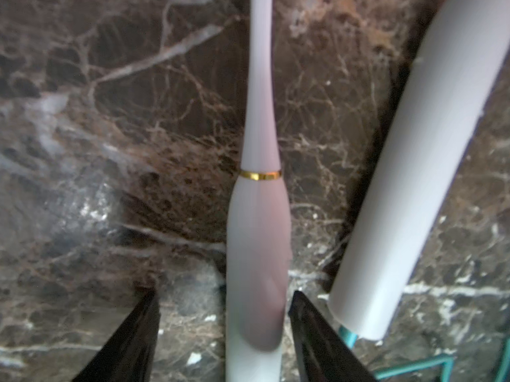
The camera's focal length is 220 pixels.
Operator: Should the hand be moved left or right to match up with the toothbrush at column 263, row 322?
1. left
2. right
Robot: 2
